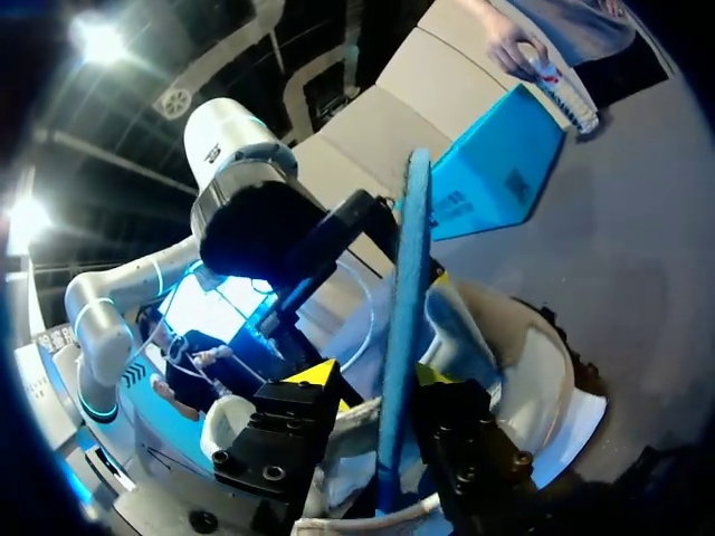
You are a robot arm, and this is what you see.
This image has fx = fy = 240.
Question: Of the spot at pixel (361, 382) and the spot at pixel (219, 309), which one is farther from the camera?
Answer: spot at pixel (219, 309)

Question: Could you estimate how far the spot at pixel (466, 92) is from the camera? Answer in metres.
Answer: 1.438

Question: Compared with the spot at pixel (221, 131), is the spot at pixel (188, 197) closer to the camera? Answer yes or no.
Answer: no

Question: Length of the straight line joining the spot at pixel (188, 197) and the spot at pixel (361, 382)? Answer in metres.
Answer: 5.365

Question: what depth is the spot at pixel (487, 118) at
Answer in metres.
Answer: 0.267

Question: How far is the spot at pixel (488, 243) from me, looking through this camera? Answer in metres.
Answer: 0.344

